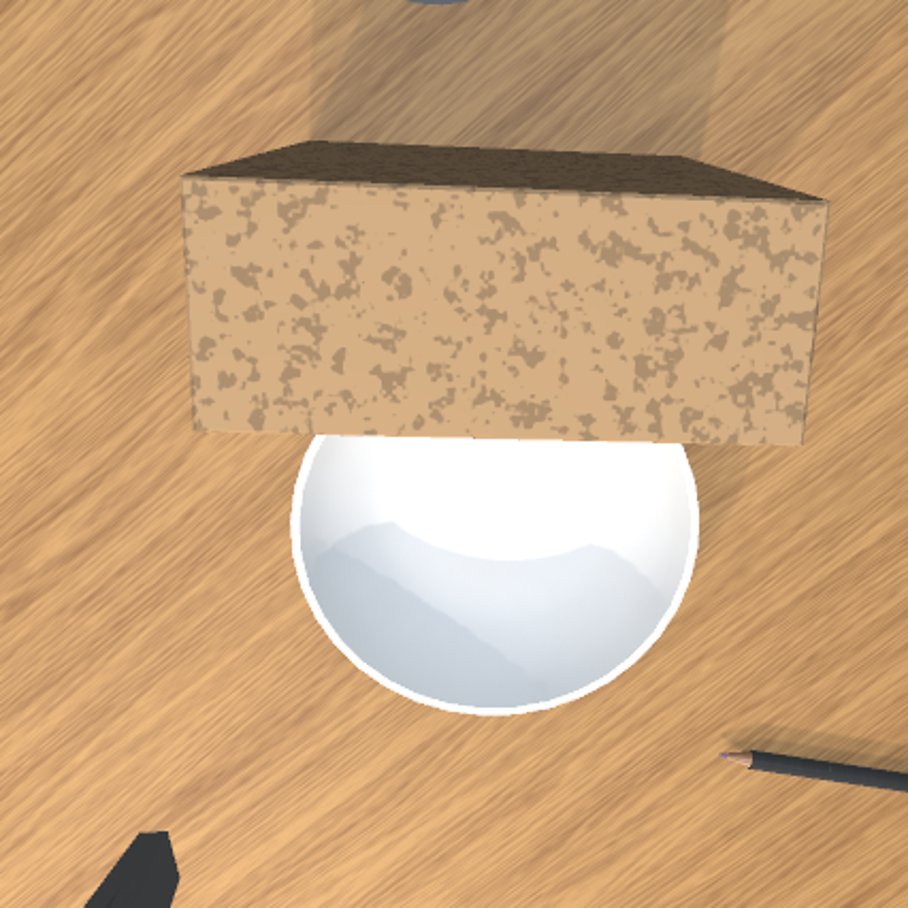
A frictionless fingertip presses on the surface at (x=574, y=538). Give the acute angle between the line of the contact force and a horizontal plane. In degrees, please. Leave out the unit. 90
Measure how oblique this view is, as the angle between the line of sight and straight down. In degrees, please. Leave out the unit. 17
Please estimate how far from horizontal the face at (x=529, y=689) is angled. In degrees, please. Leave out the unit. 56
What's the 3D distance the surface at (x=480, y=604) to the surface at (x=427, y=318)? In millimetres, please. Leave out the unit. 225
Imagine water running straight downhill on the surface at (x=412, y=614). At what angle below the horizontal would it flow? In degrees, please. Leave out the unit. 35
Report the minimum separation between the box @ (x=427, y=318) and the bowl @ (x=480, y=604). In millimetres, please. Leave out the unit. 7
